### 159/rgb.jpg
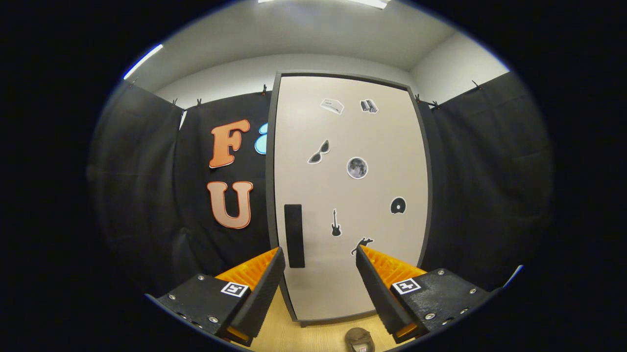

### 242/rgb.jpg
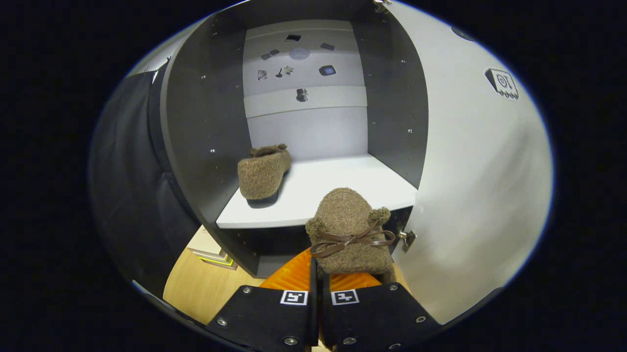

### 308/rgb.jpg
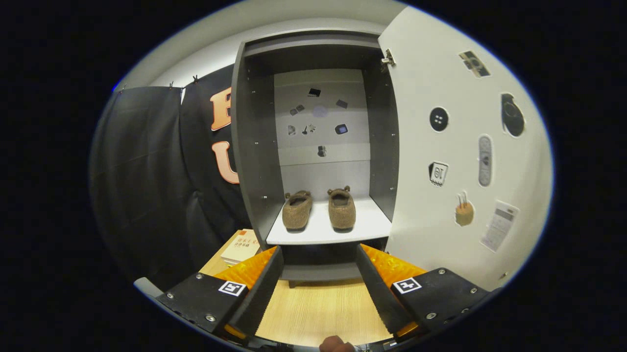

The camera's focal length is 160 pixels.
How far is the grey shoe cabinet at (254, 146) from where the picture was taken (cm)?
roughly 35.4cm

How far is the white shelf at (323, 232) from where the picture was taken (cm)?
roughly 38.9cm

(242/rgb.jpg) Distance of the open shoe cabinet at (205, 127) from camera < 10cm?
no

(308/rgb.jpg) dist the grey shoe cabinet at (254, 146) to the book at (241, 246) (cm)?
roughly 49.2cm

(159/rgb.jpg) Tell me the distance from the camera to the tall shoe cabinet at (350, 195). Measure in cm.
roughly 30.2cm

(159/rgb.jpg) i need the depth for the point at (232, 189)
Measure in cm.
roughly 82.1cm

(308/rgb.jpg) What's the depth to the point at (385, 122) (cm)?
roughly 37.7cm

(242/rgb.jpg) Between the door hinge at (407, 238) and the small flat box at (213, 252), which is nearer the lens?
the door hinge

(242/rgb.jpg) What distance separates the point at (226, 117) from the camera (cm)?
roughly 25.8cm

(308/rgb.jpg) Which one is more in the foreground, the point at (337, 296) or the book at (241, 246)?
the point at (337, 296)

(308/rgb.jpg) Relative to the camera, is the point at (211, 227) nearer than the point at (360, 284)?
no

